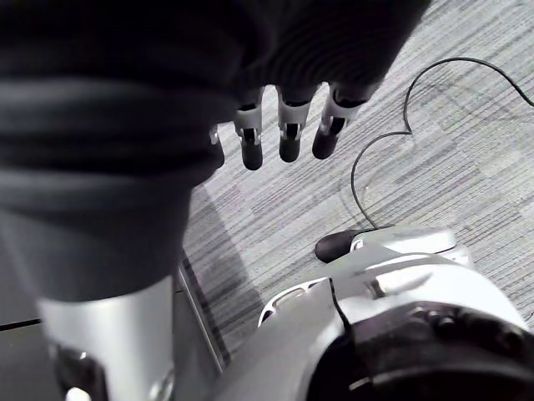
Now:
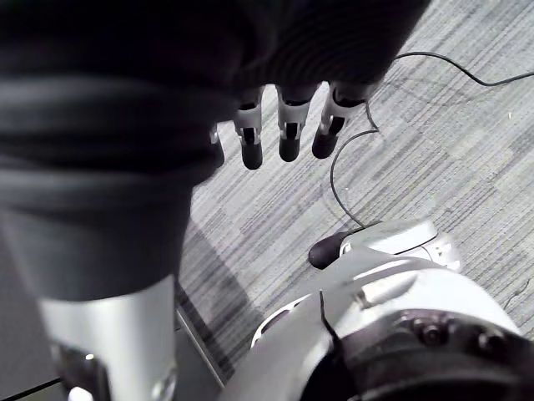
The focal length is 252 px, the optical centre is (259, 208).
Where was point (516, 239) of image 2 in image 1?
[529, 269]
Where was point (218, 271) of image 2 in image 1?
[223, 245]
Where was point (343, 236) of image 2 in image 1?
[354, 233]
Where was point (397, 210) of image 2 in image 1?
[414, 219]
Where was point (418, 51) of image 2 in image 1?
[470, 57]
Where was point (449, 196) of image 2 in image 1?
[471, 214]
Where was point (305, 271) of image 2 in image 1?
[309, 261]
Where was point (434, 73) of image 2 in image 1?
[482, 83]
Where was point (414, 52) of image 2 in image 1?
[466, 57]
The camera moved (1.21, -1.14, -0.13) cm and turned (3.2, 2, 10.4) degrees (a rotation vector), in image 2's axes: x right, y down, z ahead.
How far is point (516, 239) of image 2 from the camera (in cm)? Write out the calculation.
Same point in image 1: (529, 269)
Lens distortion: too large to triangulate
Depth ≈ 50.2 cm
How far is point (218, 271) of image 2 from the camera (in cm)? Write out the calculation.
Same point in image 1: (223, 245)
Lens distortion: small
Corrected for the turn = (223, 245) rotated by (-3.2, -2, -10.4) degrees = (222, 266)
Disparity in y = 266 − 271 = -5 px, too small to triangulate
Depth ≈ 70.0 cm
